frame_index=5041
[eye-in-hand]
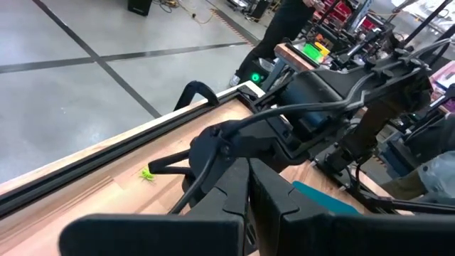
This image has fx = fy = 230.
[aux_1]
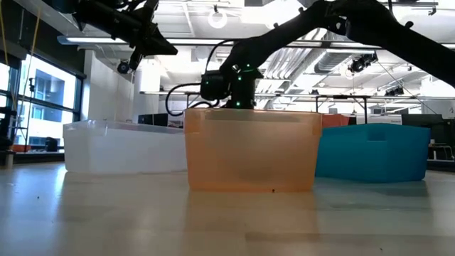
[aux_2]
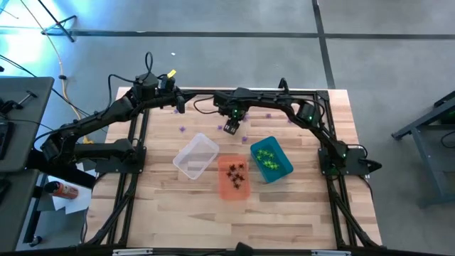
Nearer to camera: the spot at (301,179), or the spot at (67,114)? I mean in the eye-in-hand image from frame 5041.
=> The spot at (301,179).
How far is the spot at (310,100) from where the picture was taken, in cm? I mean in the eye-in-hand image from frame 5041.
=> 23.3 centimeters.
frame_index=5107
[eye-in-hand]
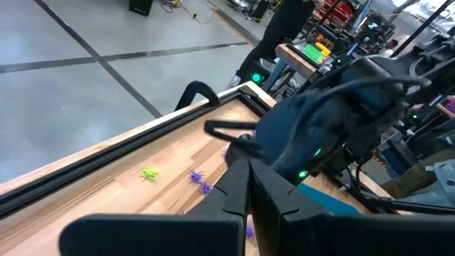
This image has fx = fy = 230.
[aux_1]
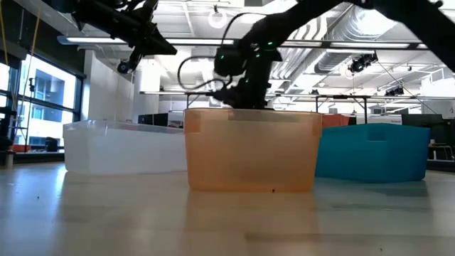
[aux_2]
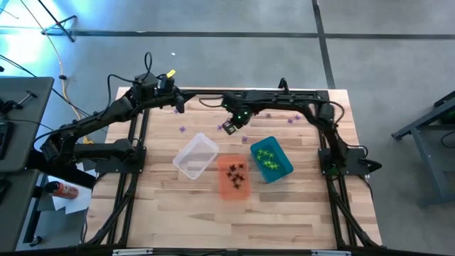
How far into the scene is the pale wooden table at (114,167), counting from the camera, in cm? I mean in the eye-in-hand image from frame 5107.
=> 37.5 centimeters.
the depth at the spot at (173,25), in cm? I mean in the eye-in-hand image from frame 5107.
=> 337.1 centimeters.
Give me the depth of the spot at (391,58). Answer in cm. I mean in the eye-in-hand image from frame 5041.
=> 31.7 centimeters.
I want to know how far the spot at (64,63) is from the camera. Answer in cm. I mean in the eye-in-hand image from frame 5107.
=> 173.9 centimeters.
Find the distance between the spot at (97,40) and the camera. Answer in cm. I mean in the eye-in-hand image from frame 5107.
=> 218.2 centimeters.
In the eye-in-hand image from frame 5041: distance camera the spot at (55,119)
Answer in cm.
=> 137.1 centimeters.
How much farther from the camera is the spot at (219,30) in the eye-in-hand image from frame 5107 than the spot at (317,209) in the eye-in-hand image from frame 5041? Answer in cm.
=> 415.8 centimeters.
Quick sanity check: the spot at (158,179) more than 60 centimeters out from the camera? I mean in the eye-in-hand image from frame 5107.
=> No.
